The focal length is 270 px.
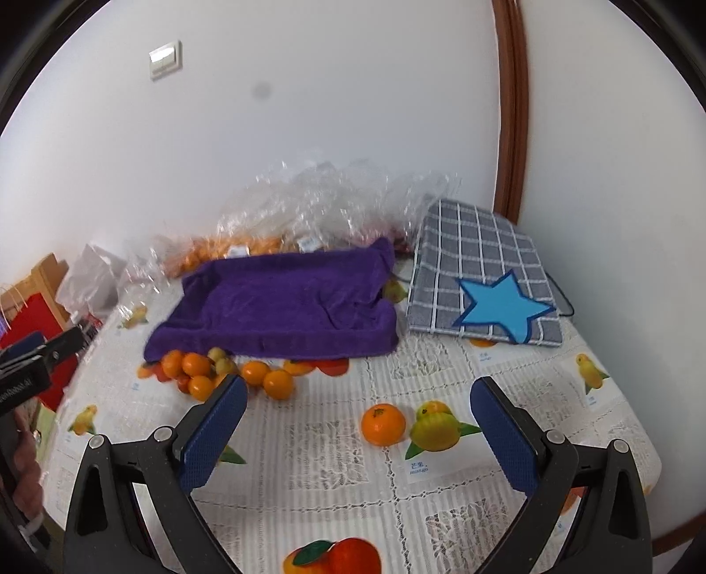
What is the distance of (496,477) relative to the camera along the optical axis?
0.641 feet

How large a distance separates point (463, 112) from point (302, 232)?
18.61 inches

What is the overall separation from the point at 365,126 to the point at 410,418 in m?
0.561

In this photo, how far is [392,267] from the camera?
461 millimetres

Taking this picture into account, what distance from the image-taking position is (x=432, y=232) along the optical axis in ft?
1.518

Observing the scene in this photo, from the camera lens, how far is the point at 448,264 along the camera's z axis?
0.438m

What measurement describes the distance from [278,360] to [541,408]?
330 millimetres

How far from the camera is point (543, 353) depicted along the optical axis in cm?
31.2

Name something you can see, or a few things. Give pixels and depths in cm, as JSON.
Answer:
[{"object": "table", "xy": [344, 455], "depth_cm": 23.3}]

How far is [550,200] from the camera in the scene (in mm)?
462

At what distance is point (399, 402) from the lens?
281 mm

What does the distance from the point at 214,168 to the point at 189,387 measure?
0.489m

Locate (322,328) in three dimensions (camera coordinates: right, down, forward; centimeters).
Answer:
(-5.0, 3.8, 37.1)

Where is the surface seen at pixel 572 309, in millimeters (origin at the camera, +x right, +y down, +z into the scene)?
(430, 19, 421)

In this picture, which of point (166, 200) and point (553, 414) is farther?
point (166, 200)

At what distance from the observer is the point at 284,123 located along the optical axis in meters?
0.480

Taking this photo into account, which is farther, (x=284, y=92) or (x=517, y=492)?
(x=284, y=92)

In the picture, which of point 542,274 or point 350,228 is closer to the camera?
point 542,274
